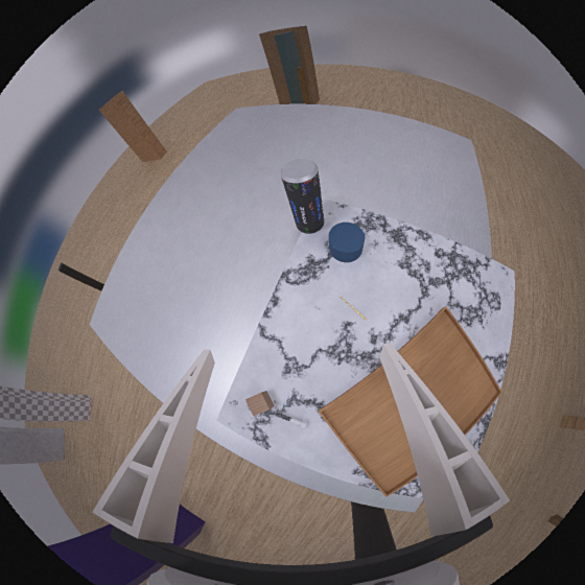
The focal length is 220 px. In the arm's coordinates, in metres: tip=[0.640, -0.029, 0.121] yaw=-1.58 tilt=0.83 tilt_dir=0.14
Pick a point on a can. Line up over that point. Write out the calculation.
Can: pixel (304, 194)
Where the gripper would land if lowered straight down: (321, 361)
Error right in the image: about -0.001 m
Error up in the image: about 0.217 m
Image right, in the arm's axes = (cos(yaw), sin(yaw)) = (cos(-1.58), sin(-1.58)) = (-0.009, -1.000)
Image up, in the arm's axes = (-sin(yaw), cos(yaw)) = (1.000, -0.009)
Move = error right * image right + error up * image up = -0.001 * (-0.009, -1.000) + 0.217 * (1.000, -0.009) = (0.217, -0.001) m
Target = tip + move = (0.640, -0.029) + (0.217, -0.001) = (0.857, -0.030) m
Distance to move = sqrt(0.217^2 + (-0.001)^2) = 0.217 m
Lined up before moving (within 0.02 m)? 0.217 >= 0.02, so no
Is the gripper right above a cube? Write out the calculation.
Cube: pixel (259, 403)
Where the gripper would land if lowered straight down: (321, 361)
Error right in the image: about -0.087 m
Error up in the image: about -0.061 m
Image right, in the arm's axes = (cos(yaw), sin(yaw)) = (cos(-1.58), sin(-1.58)) = (-0.009, -1.000)
Image up, in the arm's axes = (-sin(yaw), cos(yaw)) = (1.000, -0.009)
Move = error right * image right + error up * image up = -0.087 * (-0.009, -1.000) + (-0.061) * (1.000, -0.009) = (-0.060, 0.088) m
Target = tip + move = (0.640, -0.029) + (-0.060, 0.088) = (0.580, 0.059) m
Distance to move = sqrt((-0.060)^2 + 0.088^2) = 0.107 m
Lined up (within 0.02 m)? 0.107 >= 0.02, so no
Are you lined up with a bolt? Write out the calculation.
Bolt: pixel (293, 420)
Where the gripper would land if lowered straight down: (321, 361)
Error right in the image: about -0.044 m
Error up in the image: about -0.088 m
Image right, in the arm's axes = (cos(yaw), sin(yaw)) = (cos(-1.58), sin(-1.58)) = (-0.009, -1.000)
Image up, in the arm's axes = (-sin(yaw), cos(yaw)) = (1.000, -0.009)
Move = error right * image right + error up * image up = -0.044 * (-0.009, -1.000) + (-0.088) * (1.000, -0.009) = (-0.088, 0.045) m
Target = tip + move = (0.640, -0.029) + (-0.088, 0.045) = (0.552, 0.016) m
Distance to move = sqrt((-0.088)^2 + 0.045^2) = 0.099 m
Lined up (within 0.02 m)? 0.099 >= 0.02, so no
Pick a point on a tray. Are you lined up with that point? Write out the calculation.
Tray: pixel (377, 413)
Where the gripper would land if lowered straight down: (321, 361)
Error right in the image: about 0.080 m
Error up in the image: about -0.085 m
Image right, in the arm's axes = (cos(yaw), sin(yaw)) = (cos(-1.58), sin(-1.58)) = (-0.009, -1.000)
Image up, in the arm's axes = (-sin(yaw), cos(yaw)) = (1.000, -0.009)
Move = error right * image right + error up * image up = 0.080 * (-0.009, -1.000) + (-0.085) * (1.000, -0.009) = (-0.086, -0.079) m
Target = tip + move = (0.640, -0.029) + (-0.086, -0.079) = (0.554, -0.108) m
Distance to move = sqrt((-0.086)^2 + (-0.079)^2) = 0.117 m
Lined up (within 0.02 m)? 0.117 >= 0.02, so no
